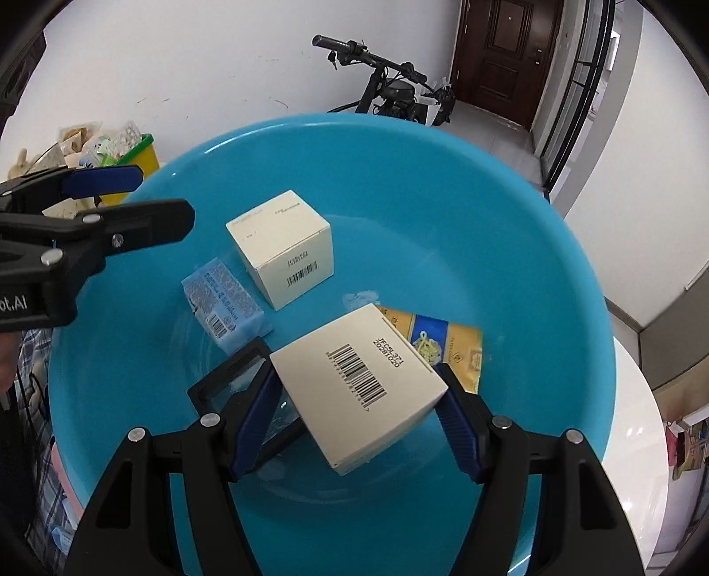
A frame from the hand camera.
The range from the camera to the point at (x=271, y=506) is 120 mm.
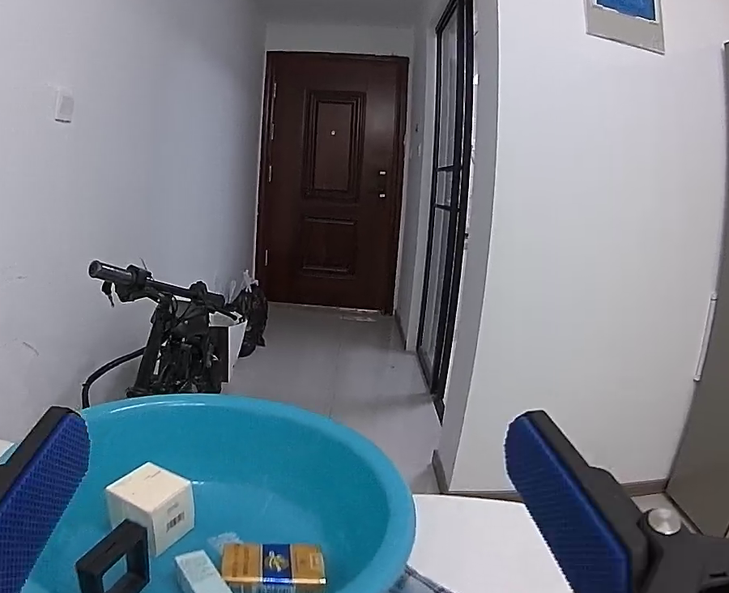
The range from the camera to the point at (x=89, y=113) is 1284 mm.
